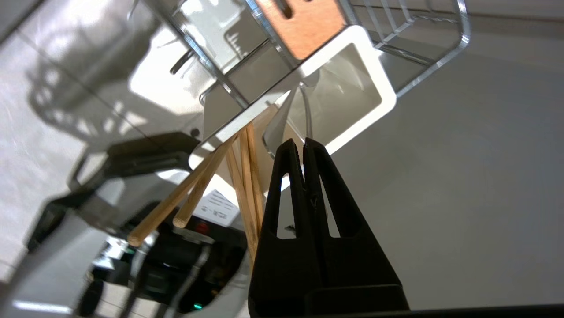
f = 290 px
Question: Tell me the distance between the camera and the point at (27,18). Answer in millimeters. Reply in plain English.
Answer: Approximately 610 millimetres.

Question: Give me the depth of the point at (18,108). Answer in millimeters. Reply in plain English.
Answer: The point at (18,108) sits about 677 millimetres away.

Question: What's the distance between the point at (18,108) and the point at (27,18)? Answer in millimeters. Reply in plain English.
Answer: Roughly 207 millimetres in a straight line.

